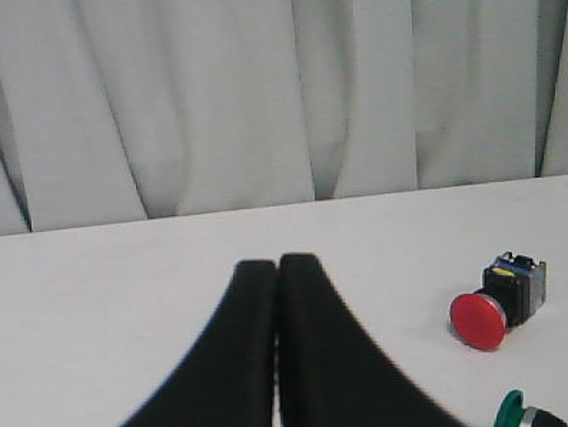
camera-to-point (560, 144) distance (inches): 27
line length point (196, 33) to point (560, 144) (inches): 15
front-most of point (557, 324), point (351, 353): point (351, 353)
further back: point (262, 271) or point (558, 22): point (558, 22)
